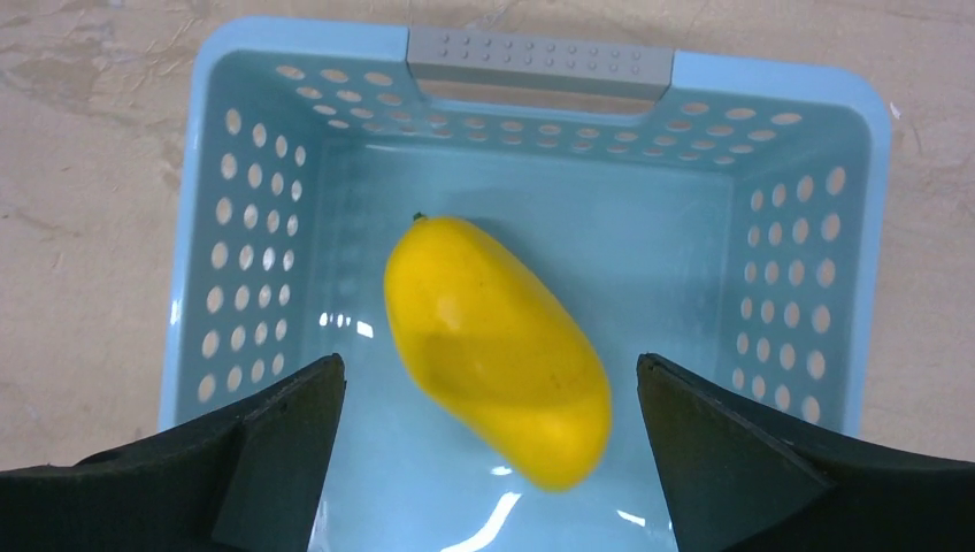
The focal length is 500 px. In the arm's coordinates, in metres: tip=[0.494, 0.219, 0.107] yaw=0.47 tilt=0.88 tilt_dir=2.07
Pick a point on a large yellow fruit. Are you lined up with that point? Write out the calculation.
Large yellow fruit: at (499, 357)
Spot straight below the gripper: (494, 361)
Gap right in the picture ~ 0.002 m
Gap up in the picture ~ 0.001 m
Picture right, in the arm's axes = (cos(yaw), sin(yaw)) = (cos(0.47), sin(0.47)) = (0.892, 0.453)
Picture up, in the arm's axes = (-sin(yaw), cos(yaw)) = (-0.453, 0.892)
Move = gap right * picture right + gap up * picture up = 0.002 * (0.892, 0.453) + 0.001 * (-0.453, 0.892) = (0.001, 0.002) m
Goal = tip + move = (0.494, 0.219) + (0.001, 0.002) = (0.495, 0.221) m
Length of the move = sqrt(0.001**2 + 0.002**2) = 0.002 m
Lined up (within 0.02 m)? 0.002 < 0.02, so yes
